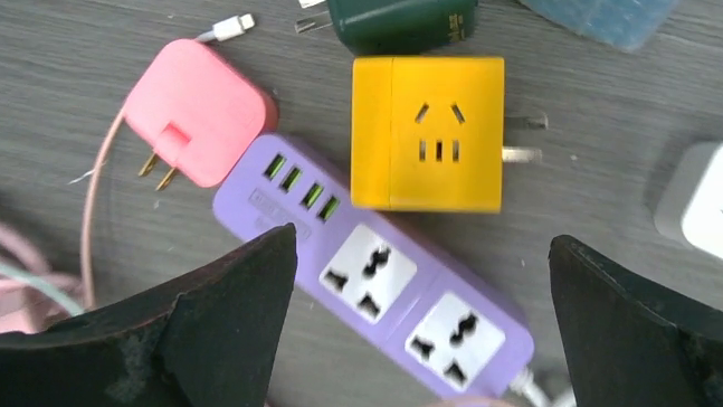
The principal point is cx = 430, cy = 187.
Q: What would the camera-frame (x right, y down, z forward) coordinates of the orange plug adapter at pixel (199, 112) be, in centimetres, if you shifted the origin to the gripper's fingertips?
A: (-11.0, -5.3, 8.6)
